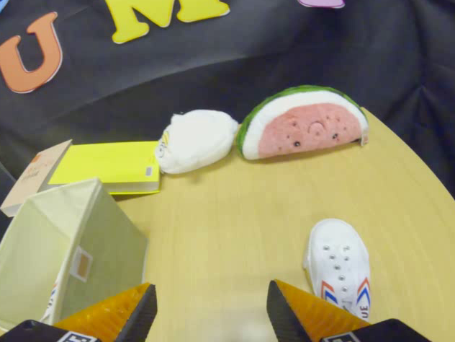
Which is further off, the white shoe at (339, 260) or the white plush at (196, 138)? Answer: the white plush
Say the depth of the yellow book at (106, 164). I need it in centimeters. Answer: about 49.9 cm
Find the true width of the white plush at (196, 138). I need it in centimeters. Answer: about 18.6 cm
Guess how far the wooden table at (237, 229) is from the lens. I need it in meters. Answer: about 0.384 m
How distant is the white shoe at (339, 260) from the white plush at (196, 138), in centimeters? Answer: about 36.2 cm
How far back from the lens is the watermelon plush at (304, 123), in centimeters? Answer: about 41.7 cm
